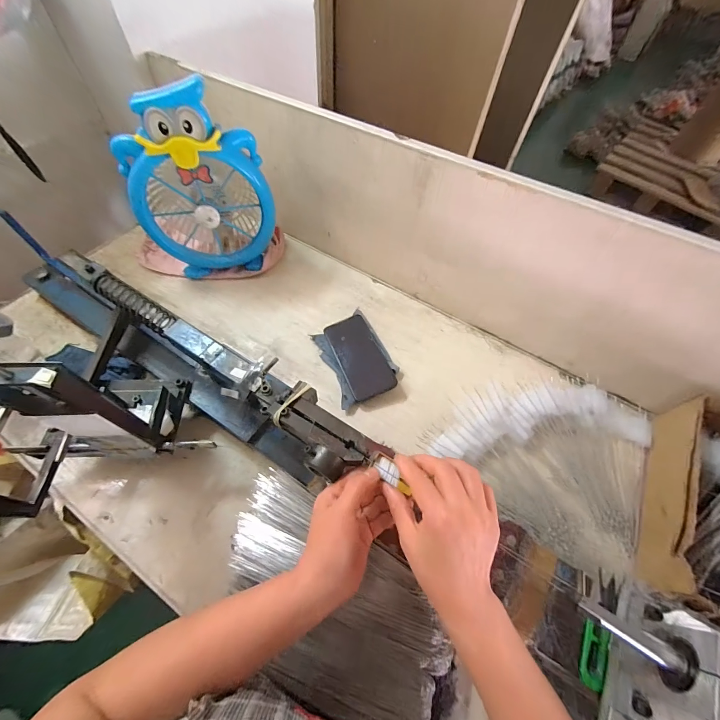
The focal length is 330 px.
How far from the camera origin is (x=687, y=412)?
47.6 centimetres

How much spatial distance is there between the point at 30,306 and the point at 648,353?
1075 millimetres

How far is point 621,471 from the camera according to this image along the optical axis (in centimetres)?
51.3

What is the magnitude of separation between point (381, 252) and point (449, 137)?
931mm

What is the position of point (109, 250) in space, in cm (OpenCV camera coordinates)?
(-55.0, -23.9, 72.0)

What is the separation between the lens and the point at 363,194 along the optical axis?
572 mm

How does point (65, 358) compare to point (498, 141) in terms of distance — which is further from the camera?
point (498, 141)

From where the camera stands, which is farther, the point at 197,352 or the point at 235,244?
the point at 235,244

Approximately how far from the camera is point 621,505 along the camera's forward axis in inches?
18.88

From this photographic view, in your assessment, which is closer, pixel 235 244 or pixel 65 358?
pixel 65 358

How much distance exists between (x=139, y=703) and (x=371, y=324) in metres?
0.541

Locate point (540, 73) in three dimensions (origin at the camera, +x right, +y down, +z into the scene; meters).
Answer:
(0.964, -1.535, 1.763)

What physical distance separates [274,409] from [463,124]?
4.332 feet

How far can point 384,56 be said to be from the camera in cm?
123.9

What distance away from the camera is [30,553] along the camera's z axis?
1.723ft

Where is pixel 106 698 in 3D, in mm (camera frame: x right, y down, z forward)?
(-184, 246, 239)

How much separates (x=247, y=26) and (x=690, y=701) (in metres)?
1.223

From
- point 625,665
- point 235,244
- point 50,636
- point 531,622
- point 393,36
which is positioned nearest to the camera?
point 625,665

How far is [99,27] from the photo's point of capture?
0.756 m

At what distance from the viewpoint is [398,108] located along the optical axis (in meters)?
1.330

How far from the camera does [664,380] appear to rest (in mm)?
501

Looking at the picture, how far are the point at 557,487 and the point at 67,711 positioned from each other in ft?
1.870

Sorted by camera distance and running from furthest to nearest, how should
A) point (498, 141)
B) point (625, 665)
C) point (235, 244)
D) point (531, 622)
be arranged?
point (498, 141), point (235, 244), point (531, 622), point (625, 665)
